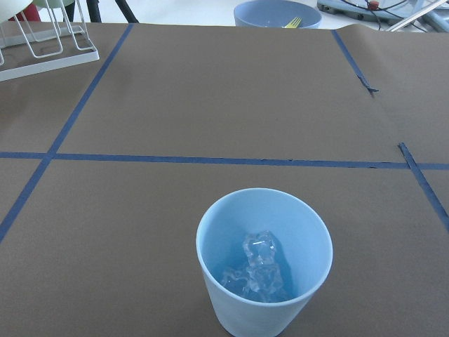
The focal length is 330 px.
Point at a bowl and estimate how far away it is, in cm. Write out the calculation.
Position in the image: (259, 13)
Edge pixels: (233, 13), (320, 14)
Span in pixels = sqrt((320 - 233)^2 + (14 - 13)^2) = 87 px
Physical span ≈ 19.5 cm
Distance from the camera = focal length * physical span / span in pixels = 330 * 19.5 / 87 = 74.0 cm
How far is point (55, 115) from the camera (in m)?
0.416
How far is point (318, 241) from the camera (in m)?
0.193
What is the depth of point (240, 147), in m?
0.377
